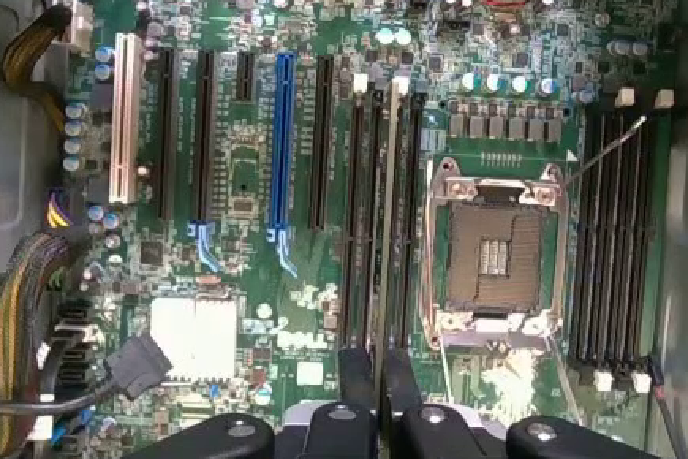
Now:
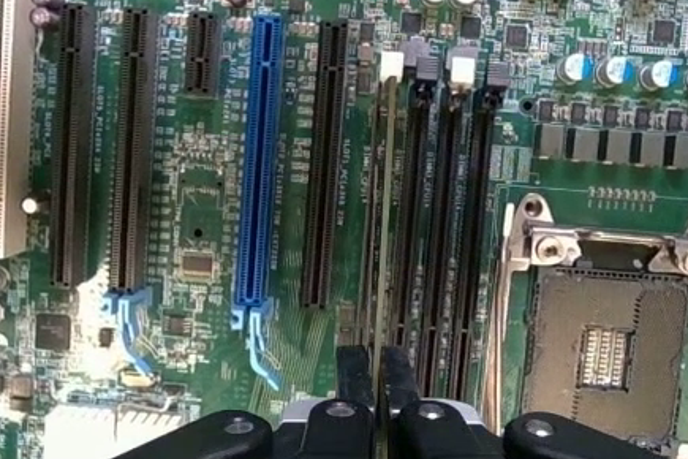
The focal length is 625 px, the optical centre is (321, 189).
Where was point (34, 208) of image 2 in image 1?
[144, 172]
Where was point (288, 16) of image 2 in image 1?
[297, 53]
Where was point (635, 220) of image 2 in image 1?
[509, 172]
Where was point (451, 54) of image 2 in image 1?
[395, 74]
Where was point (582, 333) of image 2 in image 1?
[480, 242]
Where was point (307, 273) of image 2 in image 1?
[313, 209]
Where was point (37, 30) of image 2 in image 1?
[143, 64]
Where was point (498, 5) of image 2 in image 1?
[424, 45]
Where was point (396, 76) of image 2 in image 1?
[363, 88]
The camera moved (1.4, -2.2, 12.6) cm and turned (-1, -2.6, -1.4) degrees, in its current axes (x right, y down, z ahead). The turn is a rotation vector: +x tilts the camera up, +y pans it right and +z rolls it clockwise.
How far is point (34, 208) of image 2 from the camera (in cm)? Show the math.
Match in image 1: (144, 172)
Lens distortion: small
Corrected for the turn = (144, 172) rotated by (1, 2.6, 1.4) degrees = (175, 157)
Shift in x = 175 - 34 = 141 px
Pixels from centre = 175 - 321 = -146 px
Depth = (focal length × move right - pixels from centre × move ahead) / shift = (625 × 1.4 - (-146) × 12.6) / 141 = (875 - (-1839.6)) / 141 = 2714.6 / 141 = 19.3 cm
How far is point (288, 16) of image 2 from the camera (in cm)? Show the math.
Match in image 1: (297, 53)
Lens distortion: small
Corrected for the turn = (297, 53) rotated by (1, 2.6, 1.4) degrees = (329, 41)
Shift in x = 329 - 288 = 41 px
Pixels from centre = 329 - 321 = 8 px
Depth = (focal length × move right - pixels from centre × move ahead) / shift = (625 × 1.4 - 8 × 12.6) / 41 = (875 - 100.8) / 41 = 774.2 / 41 = 18.9 cm
